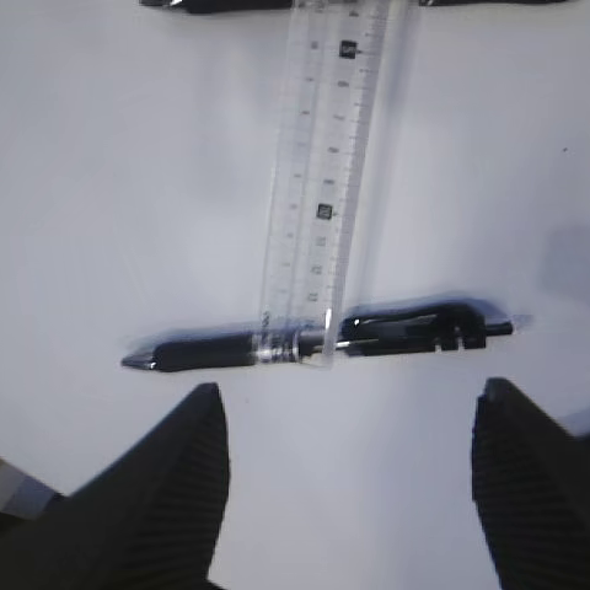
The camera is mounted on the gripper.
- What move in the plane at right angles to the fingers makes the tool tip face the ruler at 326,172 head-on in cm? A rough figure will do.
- 0 centimeters left; 2 centimeters up.
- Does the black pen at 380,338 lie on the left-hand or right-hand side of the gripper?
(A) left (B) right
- B
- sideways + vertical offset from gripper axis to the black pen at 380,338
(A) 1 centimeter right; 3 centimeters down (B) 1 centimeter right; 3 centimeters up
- A
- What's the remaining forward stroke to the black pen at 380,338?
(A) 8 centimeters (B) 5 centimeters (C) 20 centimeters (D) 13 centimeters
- A
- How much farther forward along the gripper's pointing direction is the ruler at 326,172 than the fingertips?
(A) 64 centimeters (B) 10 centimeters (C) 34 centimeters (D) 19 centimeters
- B
